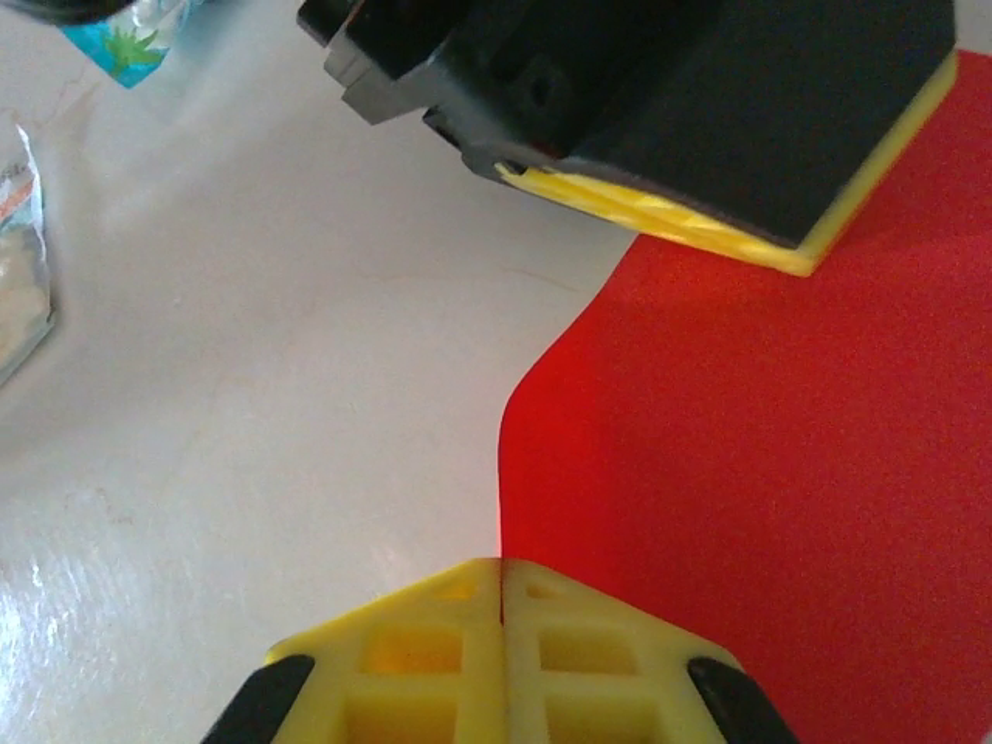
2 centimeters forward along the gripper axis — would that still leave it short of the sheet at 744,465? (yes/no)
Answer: yes
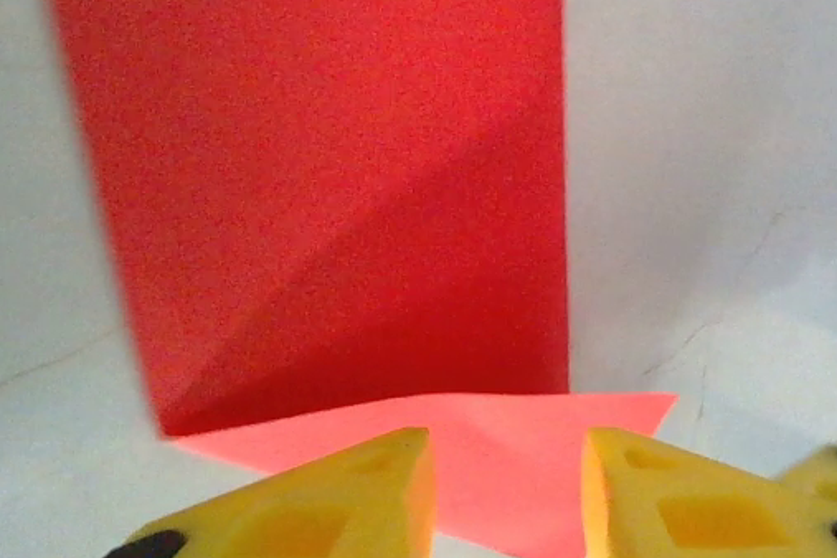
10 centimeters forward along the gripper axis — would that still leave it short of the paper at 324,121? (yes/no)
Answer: no
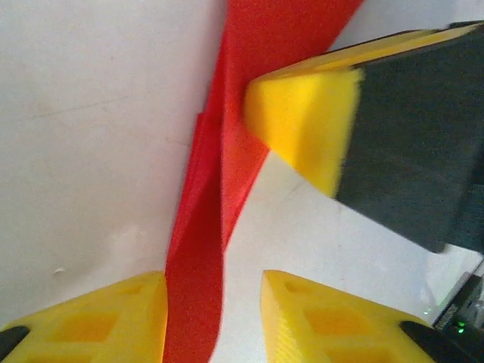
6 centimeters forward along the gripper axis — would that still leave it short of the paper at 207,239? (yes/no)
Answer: no
